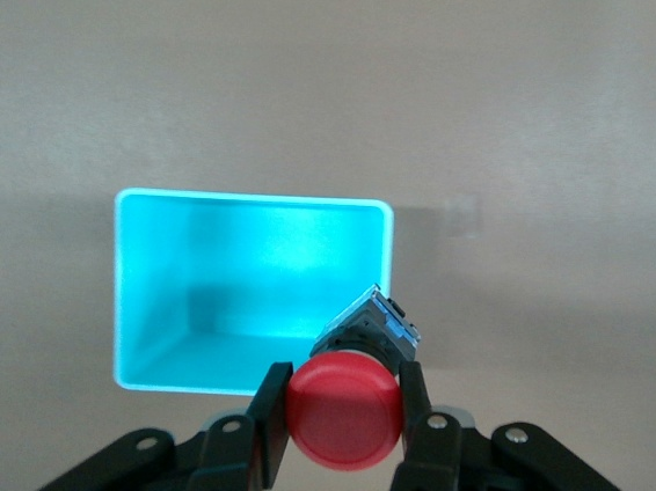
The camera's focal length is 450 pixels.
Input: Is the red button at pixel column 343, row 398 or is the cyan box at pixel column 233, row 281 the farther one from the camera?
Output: The cyan box lies farther out.
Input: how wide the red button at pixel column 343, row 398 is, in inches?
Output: About 1.4 inches across.
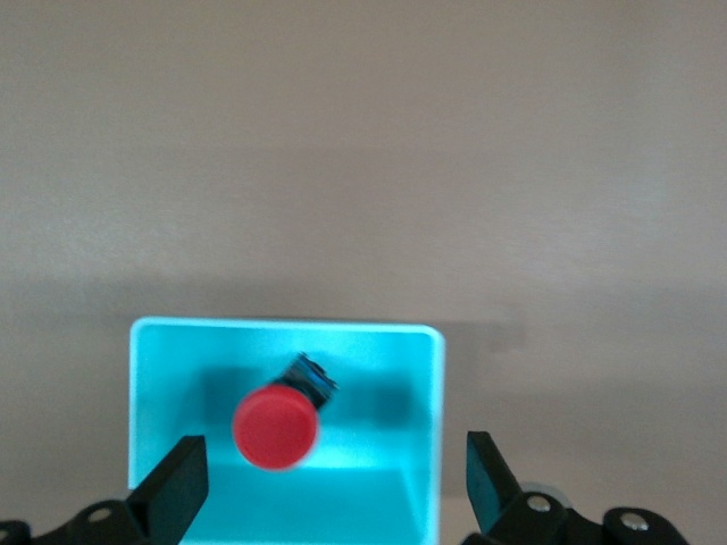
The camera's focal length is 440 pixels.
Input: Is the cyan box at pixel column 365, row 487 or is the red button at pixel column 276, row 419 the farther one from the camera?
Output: The cyan box lies farther out.
